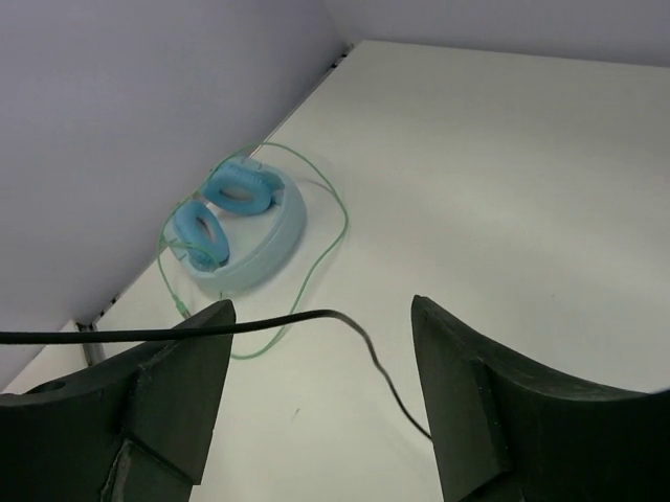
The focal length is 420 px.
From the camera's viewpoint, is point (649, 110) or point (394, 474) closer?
point (394, 474)

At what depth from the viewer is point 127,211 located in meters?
0.712

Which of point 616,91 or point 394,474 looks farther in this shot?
point 616,91

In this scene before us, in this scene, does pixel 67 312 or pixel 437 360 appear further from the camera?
pixel 67 312

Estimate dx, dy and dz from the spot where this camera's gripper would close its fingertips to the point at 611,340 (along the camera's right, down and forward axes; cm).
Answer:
(21.1, 4.6, 15.8)

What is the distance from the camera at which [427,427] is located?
34.0 cm

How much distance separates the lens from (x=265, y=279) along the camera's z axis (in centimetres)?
53.7

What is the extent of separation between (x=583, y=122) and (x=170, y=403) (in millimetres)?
470

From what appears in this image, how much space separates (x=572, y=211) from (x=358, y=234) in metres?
0.225

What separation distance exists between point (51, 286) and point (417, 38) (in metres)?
0.724

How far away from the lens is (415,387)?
0.364 meters

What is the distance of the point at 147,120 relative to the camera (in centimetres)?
67.1

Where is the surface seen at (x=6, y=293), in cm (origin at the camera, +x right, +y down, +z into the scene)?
(-53.3, 6.3, 65.9)

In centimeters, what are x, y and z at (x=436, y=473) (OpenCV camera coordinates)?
(7.7, 17.1, 31.9)

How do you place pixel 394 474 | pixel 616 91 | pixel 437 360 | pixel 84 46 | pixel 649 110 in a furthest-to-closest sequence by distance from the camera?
1. pixel 84 46
2. pixel 616 91
3. pixel 649 110
4. pixel 394 474
5. pixel 437 360

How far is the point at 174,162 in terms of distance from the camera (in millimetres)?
723

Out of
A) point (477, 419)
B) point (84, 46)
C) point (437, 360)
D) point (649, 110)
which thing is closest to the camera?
point (477, 419)

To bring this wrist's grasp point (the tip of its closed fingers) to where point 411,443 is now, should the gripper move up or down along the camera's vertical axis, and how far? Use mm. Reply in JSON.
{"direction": "down", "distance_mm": 138}

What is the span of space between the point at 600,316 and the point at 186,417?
325 millimetres

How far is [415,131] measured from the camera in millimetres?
545

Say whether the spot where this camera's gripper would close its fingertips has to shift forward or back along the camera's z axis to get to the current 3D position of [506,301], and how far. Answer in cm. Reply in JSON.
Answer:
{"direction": "forward", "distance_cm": 21.4}

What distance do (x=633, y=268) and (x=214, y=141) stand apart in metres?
0.659

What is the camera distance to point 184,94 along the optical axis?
2.251ft

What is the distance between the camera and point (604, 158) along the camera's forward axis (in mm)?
388

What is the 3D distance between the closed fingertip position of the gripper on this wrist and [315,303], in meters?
0.327

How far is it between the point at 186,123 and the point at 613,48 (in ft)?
2.022

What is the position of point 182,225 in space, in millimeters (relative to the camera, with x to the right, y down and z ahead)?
(-203, -38, 542)
